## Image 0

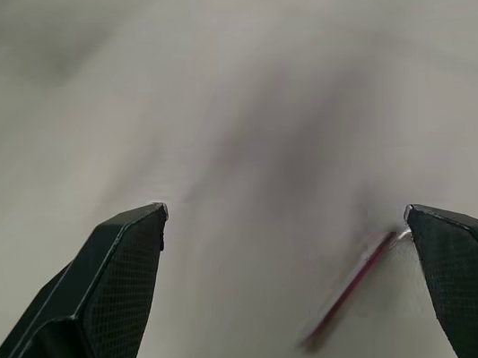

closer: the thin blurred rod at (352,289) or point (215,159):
The thin blurred rod at (352,289)
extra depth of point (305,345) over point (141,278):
47 mm
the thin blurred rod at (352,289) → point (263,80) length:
121 mm
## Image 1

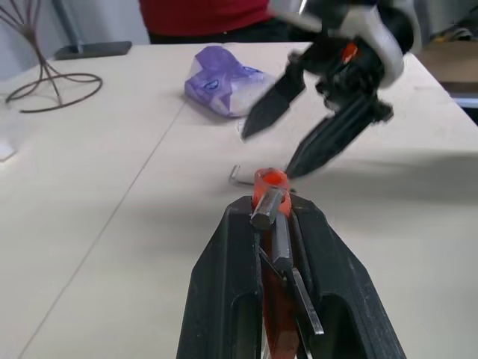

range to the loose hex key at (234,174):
303 mm
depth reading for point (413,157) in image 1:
311 mm
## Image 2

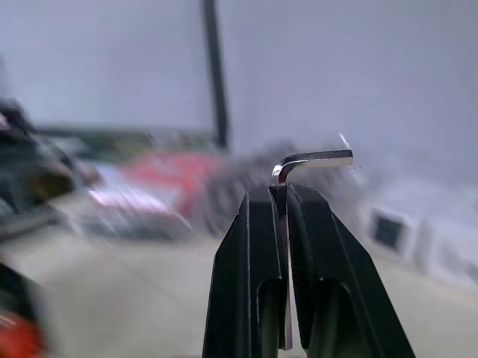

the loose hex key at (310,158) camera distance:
96 mm
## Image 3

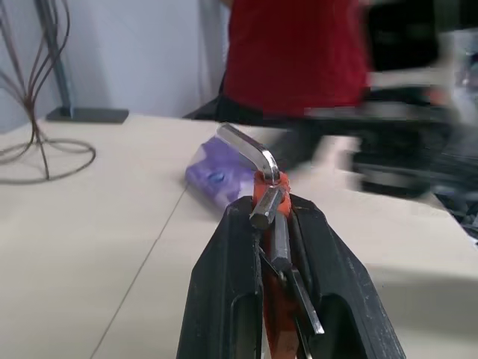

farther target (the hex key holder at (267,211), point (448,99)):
Point (448,99)
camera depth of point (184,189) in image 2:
474 mm
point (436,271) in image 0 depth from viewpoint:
84 mm
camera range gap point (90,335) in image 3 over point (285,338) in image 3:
163 mm
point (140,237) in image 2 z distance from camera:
439 mm
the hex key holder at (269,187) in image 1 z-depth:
76 mm
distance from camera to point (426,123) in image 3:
135 mm
